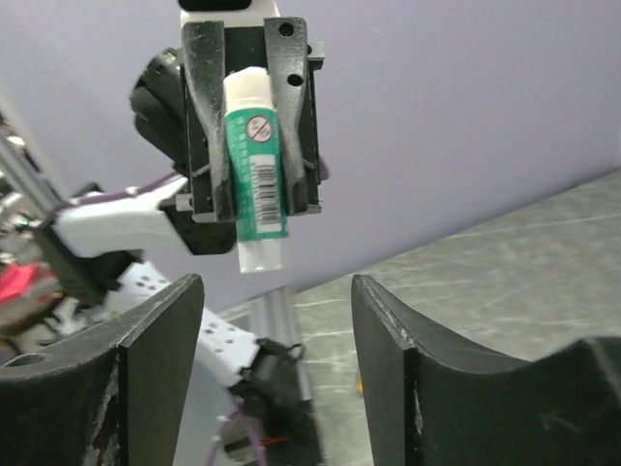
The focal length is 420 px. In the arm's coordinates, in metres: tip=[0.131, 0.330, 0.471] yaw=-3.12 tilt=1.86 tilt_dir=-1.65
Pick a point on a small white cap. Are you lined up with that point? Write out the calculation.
Small white cap: pixel (261, 254)
Where the gripper would land if lowered vertically: (277, 283)
Offset right in the picture: about -0.003 m
Offset up in the picture: about 0.006 m
Picture right, in the arm's axes = (cos(yaw), sin(yaw)) = (cos(-3.12), sin(-3.12)) = (-1.000, -0.022)
Picture up, in the arm's axes = (-sin(yaw), cos(yaw)) = (0.022, -1.000)
Move = offset right * picture right + offset up * picture up = -0.003 * (-1.000, -0.022) + 0.006 * (0.022, -1.000) = (0.003, -0.006) m
Target = tip + move = (0.131, 0.330) + (0.003, -0.006) = (0.134, 0.324) m
Distance to move = sqrt(0.003^2 + (-0.006)^2) = 0.007 m
Lined up (within 0.02 m)? 0.007 < 0.02, so yes
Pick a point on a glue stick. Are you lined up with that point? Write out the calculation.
Glue stick: pixel (253, 141)
Where the gripper would land if lowered vertically: (277, 283)
Offset right in the picture: about 0.006 m, ignoring height (the point only appears left of the landing spot because of the viewpoint)
Offset up in the picture: about 0.030 m
Picture right, in the arm's axes = (cos(yaw), sin(yaw)) = (cos(-3.12), sin(-3.12)) = (-1.000, -0.022)
Picture up, in the arm's axes = (-sin(yaw), cos(yaw)) = (0.022, -1.000)
Move = offset right * picture right + offset up * picture up = 0.006 * (-1.000, -0.022) + 0.030 * (0.022, -1.000) = (-0.005, -0.030) m
Target = tip + move = (0.131, 0.330) + (-0.005, -0.030) = (0.126, 0.300) m
Distance to move = sqrt((-0.005)^2 + (-0.030)^2) = 0.030 m
Lined up (within 0.02 m)? 0.030 >= 0.02, so no
